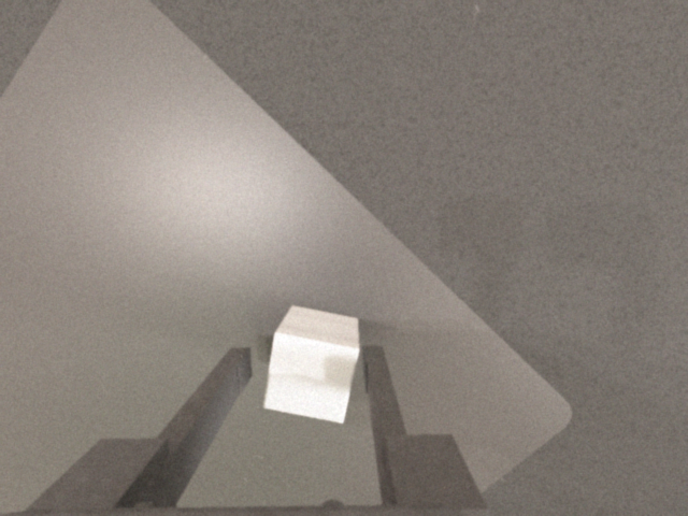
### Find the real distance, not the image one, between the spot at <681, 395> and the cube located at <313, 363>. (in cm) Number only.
20.8

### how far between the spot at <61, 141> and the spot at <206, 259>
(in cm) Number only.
9.3

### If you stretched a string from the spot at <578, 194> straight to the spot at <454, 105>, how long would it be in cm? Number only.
7.7

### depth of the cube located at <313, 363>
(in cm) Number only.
12.1

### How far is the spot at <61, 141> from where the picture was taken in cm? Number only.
14.4

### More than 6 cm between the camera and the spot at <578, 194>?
Yes

